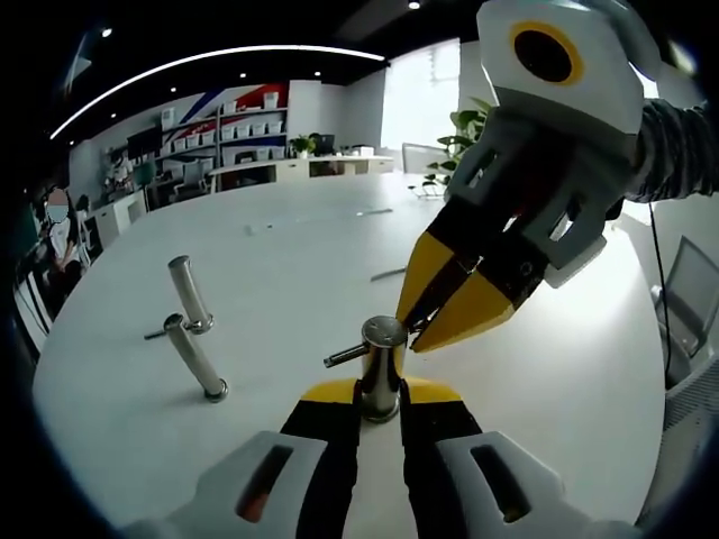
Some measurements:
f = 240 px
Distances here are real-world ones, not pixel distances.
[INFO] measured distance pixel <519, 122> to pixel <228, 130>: 529 cm
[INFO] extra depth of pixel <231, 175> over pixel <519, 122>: 375 cm
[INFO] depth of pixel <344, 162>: 344 cm
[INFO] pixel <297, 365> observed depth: 15 cm
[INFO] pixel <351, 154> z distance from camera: 352 cm
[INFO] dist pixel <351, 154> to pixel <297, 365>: 394 cm
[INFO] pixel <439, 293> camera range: 11 cm
